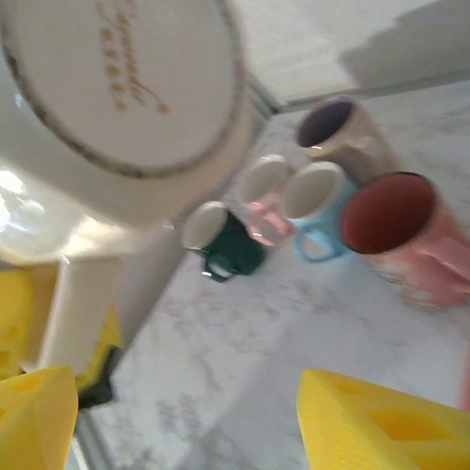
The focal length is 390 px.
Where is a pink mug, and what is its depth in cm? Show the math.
Pixel: (399, 224)
Opposite edges: (367, 183), (451, 304)
Size in the image = √((451 - 367)² + (304 - 183)²) = 147 px
True size ≈ 13.7 cm
Distance from the camera = focal length · true size / size in the image = 390 · 13.7 / 147 = 36.3 cm
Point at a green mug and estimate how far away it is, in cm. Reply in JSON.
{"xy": [214, 234], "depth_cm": 53.3}
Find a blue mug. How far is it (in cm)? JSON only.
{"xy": [318, 191], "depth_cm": 45.9}
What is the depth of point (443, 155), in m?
0.463
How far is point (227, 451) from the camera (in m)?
0.462
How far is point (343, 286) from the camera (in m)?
0.468
